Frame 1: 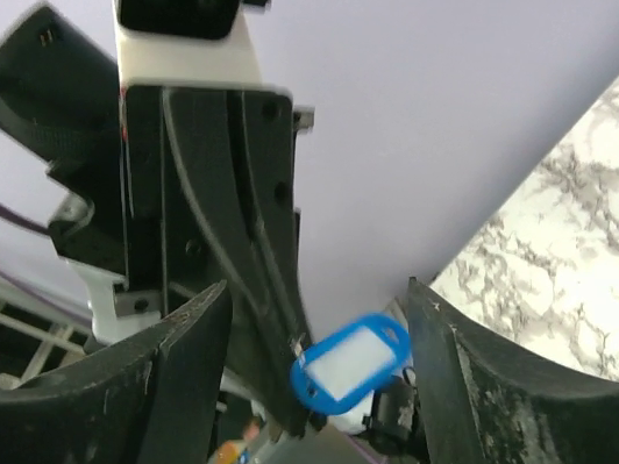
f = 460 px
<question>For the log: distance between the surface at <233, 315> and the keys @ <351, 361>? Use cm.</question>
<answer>4.7</answer>
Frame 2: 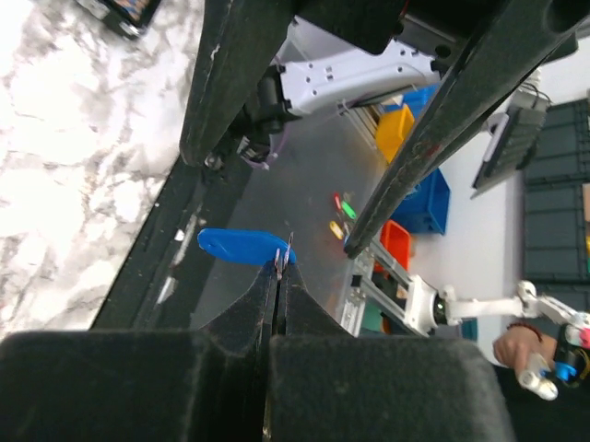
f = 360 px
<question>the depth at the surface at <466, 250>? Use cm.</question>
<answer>232.3</answer>
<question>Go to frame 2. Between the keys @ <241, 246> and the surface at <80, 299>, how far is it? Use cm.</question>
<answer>36.0</answer>
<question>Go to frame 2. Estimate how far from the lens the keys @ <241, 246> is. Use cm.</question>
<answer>14.9</answer>
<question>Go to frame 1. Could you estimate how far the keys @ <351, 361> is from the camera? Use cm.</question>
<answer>13.6</answer>
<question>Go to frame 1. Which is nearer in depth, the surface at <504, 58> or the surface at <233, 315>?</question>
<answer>surface at <233, 315></answer>
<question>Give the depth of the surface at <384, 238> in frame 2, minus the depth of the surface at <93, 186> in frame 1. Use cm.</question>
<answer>186.7</answer>
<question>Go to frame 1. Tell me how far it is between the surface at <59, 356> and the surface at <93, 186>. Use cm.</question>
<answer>272.7</answer>
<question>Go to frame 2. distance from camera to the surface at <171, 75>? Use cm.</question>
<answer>52.7</answer>
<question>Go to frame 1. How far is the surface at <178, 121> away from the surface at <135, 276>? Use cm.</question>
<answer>7.1</answer>
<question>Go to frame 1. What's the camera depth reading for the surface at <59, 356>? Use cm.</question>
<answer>257.2</answer>
